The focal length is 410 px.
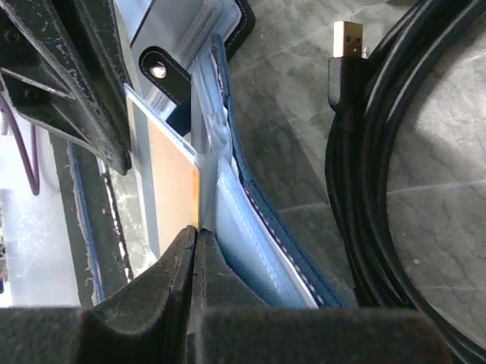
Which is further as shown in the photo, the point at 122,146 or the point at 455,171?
the point at 122,146

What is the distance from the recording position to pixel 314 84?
186 millimetres

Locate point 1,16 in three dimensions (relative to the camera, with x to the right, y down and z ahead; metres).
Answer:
(-0.105, -0.072, 0.172)

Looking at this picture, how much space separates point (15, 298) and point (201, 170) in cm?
68.6

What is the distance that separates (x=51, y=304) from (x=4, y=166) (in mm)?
368

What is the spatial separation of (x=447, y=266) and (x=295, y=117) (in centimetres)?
9.0

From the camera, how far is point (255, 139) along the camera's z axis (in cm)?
21.5

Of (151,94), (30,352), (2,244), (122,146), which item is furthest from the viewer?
(2,244)

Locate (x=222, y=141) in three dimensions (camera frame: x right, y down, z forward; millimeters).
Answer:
(-8, -15, 148)

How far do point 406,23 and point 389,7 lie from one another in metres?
0.023

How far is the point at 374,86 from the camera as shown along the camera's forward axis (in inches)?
5.95

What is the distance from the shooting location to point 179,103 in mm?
226

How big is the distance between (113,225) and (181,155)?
23.8 cm

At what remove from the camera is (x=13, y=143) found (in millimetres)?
678

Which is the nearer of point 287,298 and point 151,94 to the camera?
point 287,298

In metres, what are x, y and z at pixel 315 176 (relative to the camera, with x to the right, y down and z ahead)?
(0.032, -0.002, 0.184)

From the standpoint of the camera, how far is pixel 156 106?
269 millimetres

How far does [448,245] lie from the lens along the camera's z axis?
142mm

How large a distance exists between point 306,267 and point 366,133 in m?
0.066

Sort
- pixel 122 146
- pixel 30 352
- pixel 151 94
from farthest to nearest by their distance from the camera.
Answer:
pixel 151 94 > pixel 122 146 > pixel 30 352

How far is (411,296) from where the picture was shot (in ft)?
0.463

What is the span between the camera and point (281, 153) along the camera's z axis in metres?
0.201

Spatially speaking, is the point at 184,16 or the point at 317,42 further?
the point at 184,16
